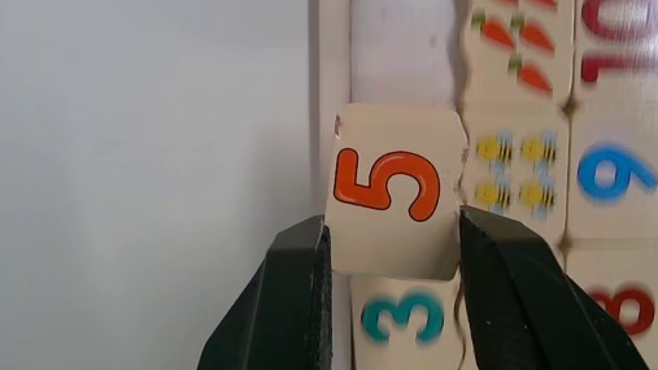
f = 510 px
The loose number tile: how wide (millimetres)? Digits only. 25
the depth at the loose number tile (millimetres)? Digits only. 97
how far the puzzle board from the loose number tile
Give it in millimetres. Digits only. 57
